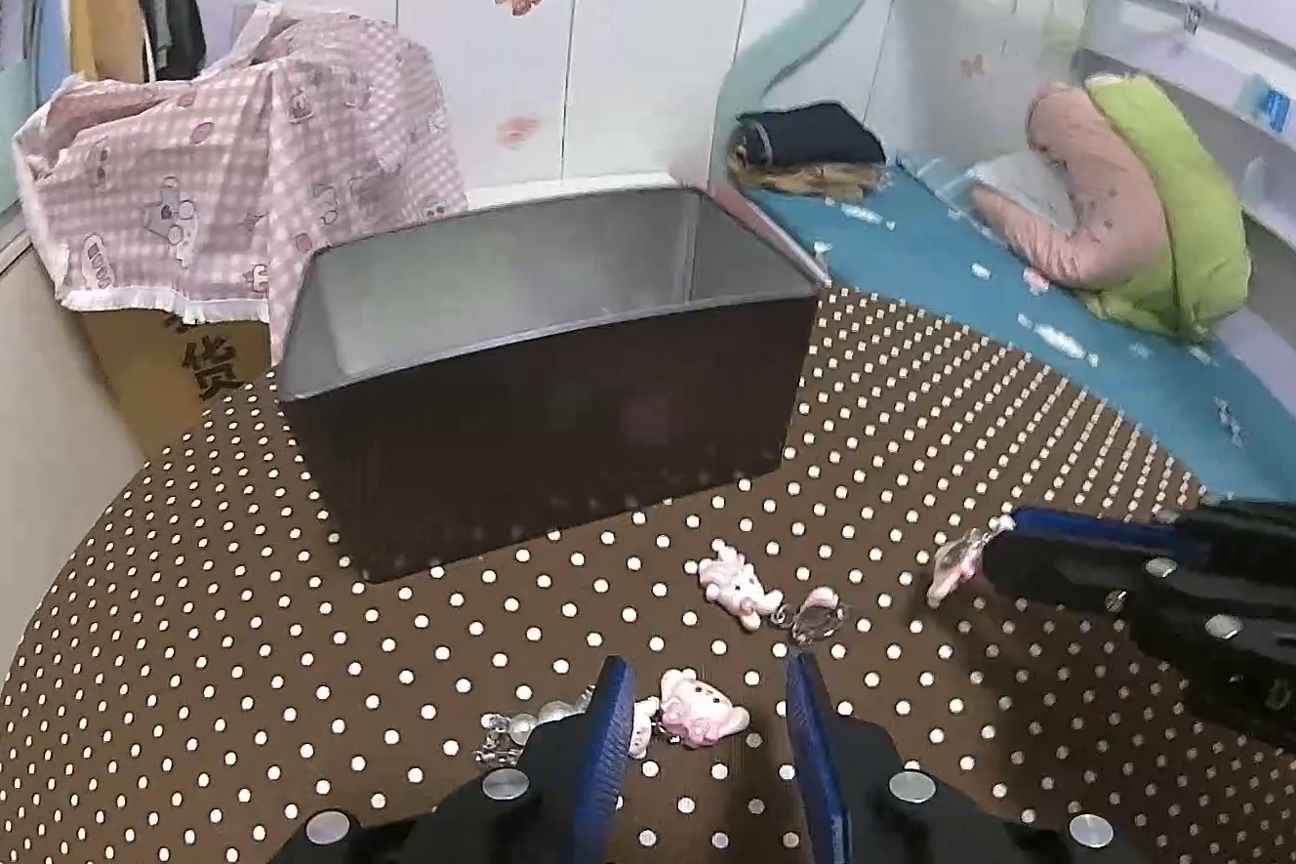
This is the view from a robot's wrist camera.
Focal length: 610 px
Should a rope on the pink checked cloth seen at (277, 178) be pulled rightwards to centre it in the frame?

yes

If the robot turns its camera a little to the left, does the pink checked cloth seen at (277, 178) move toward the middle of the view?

yes

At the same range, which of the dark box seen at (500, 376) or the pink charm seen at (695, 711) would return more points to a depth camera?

the dark box

